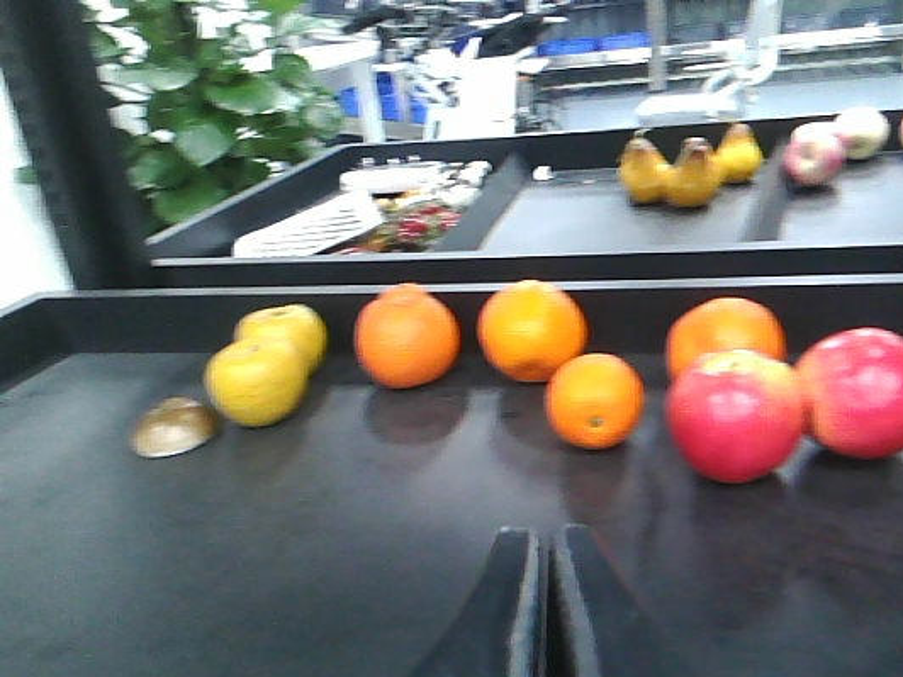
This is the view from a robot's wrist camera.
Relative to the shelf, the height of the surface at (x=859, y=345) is 3.4 inches.
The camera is 13.5 inches above the shelf.
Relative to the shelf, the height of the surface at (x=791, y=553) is 0.0 inches.
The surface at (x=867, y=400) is 2.4 inches above the shelf.
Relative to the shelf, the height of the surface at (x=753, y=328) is 2.7 inches.
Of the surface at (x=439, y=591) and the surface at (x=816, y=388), the surface at (x=816, y=388) is higher.
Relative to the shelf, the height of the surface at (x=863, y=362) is 3.1 inches.
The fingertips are 10.4 inches off the shelf.
